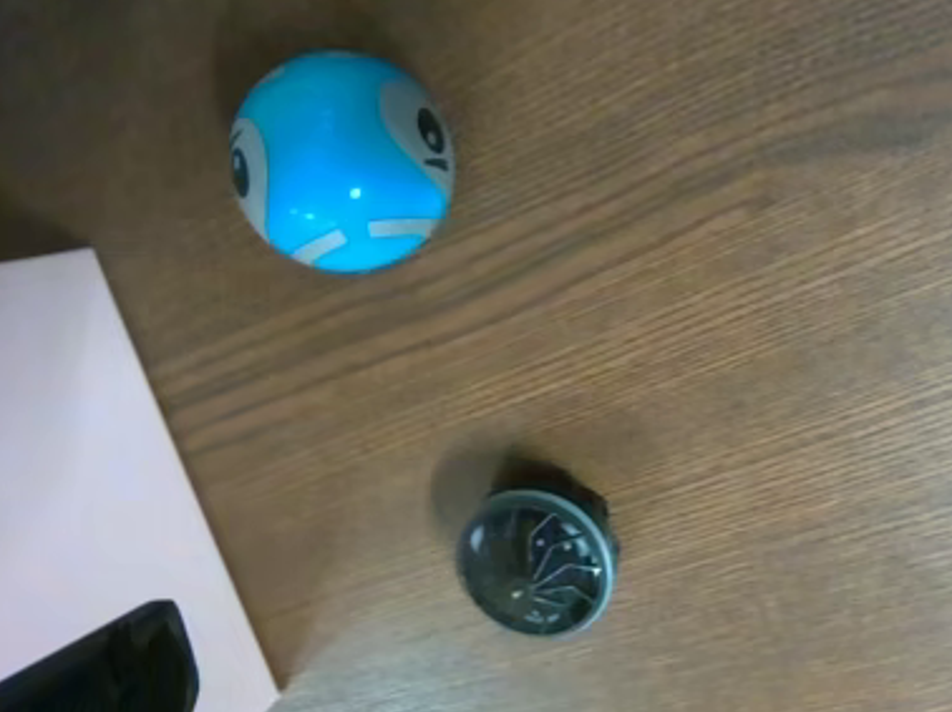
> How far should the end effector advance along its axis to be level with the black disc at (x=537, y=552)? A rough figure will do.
About 14 cm.
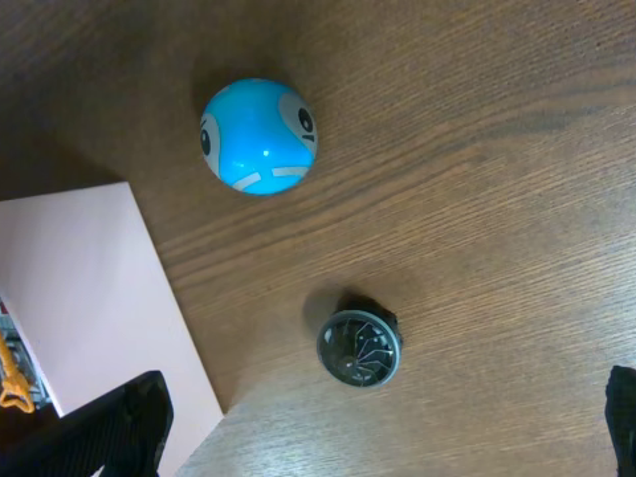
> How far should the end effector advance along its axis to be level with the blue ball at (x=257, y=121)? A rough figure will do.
About 14 cm.
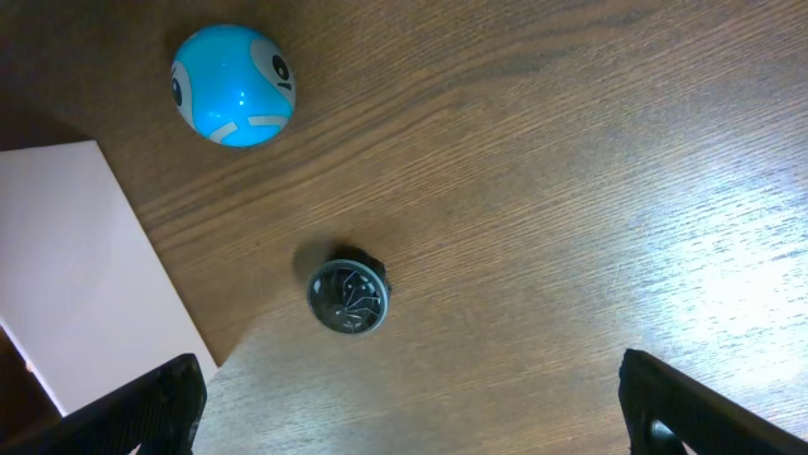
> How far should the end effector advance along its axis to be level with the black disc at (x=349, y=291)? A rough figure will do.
About 14 cm.
